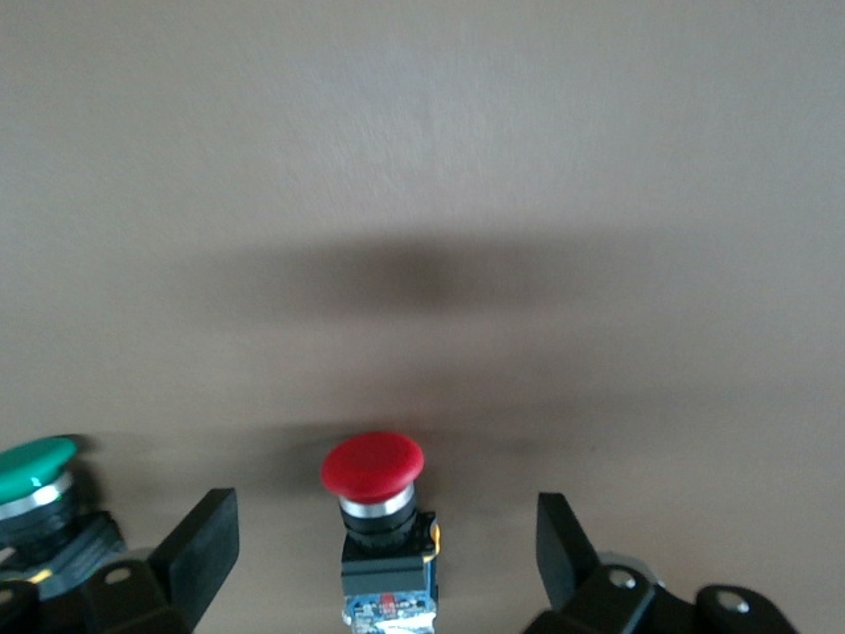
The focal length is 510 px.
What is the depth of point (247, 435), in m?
0.213
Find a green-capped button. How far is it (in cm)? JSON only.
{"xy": [31, 465], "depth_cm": 19.5}
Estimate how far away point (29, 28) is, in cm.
17.9
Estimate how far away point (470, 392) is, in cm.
20.7
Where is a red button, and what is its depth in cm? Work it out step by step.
Pixel: (367, 469)
Edges: (329, 488), (416, 445)
Apparent span = sqrt((416 - 329)^2 + (488 - 445)^2) = 97 px
True span: about 3.8 cm
Depth = focal length * true span / apparent span = 510 * 3.8 / 97 = 20.0 cm
